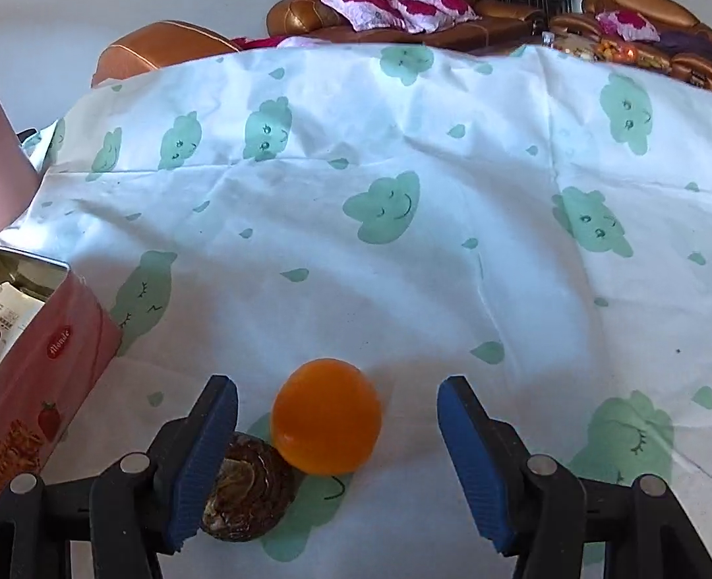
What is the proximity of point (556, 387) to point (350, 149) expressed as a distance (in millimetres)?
217

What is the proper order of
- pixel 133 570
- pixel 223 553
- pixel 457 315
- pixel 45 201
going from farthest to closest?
pixel 45 201, pixel 457 315, pixel 223 553, pixel 133 570

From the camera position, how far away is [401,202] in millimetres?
235

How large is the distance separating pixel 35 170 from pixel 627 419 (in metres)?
0.561

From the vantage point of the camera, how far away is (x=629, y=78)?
0.225 meters

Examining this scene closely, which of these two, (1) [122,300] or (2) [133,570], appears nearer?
(2) [133,570]

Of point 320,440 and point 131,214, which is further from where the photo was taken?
point 131,214

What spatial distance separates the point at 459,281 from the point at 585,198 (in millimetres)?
113

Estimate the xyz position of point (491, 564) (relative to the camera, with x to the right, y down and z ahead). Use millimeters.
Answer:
(43, 86, 100)

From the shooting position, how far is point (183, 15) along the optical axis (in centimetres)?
183.4

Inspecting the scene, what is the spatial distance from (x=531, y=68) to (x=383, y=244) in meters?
0.184

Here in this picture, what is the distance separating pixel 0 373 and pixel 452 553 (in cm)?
18.1

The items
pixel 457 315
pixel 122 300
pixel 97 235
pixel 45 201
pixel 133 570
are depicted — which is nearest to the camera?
pixel 133 570

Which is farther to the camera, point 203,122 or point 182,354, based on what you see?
point 203,122

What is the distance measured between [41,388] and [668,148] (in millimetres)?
404

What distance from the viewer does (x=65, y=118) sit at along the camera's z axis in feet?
1.165

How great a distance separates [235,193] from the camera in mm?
261

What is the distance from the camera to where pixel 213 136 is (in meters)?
0.318

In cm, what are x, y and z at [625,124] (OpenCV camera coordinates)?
(19.7, -11.7, 22.8)

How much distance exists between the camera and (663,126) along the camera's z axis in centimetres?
21.7

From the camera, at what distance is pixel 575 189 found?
226mm

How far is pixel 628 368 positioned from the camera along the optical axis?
0.136m

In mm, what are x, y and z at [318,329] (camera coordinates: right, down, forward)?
(-16, 17, 175)
